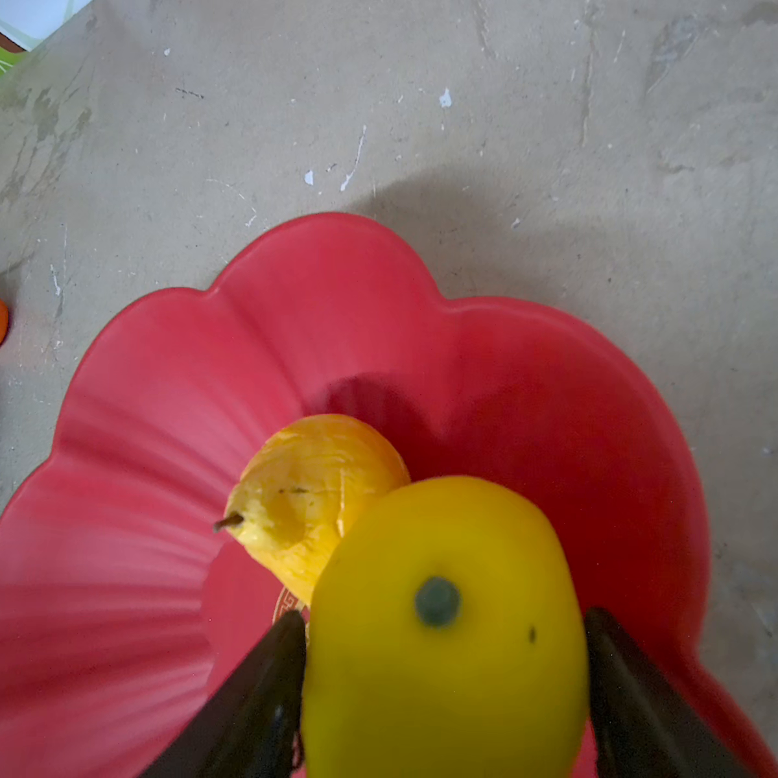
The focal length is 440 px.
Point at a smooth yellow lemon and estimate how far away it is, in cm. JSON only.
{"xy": [447, 652], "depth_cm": 7.2}
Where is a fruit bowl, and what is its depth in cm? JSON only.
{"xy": [123, 603], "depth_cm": 17.8}
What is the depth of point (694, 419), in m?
0.131
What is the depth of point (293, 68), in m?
0.227
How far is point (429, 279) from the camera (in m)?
0.116
